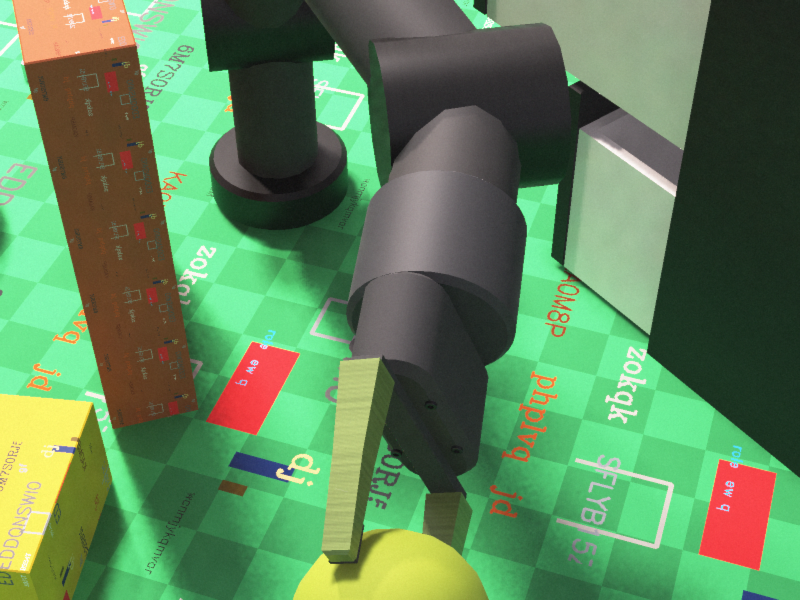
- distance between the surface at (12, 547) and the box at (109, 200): 19.3 cm.
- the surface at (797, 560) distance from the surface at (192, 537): 35.9 cm.
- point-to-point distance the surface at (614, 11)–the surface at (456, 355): 32.7 cm.
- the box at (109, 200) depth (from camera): 73.5 cm.
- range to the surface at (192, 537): 80.2 cm.
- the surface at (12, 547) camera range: 70.8 cm.
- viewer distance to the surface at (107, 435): 85.8 cm.
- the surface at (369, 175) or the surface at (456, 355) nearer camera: The surface at (456, 355).
